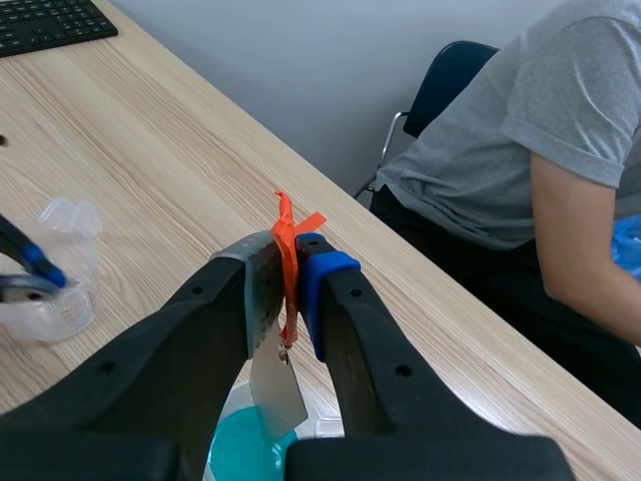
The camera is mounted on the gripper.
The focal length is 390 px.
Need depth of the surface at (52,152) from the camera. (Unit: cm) 49.6 centimetres.
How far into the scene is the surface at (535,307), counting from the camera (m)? 0.738 metres or so.
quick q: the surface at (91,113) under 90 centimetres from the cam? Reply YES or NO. YES
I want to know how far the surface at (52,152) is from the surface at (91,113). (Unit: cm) Straight line: 8.8 centimetres.
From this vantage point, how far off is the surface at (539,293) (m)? About 0.750 metres from the camera.
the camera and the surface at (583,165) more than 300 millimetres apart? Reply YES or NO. YES
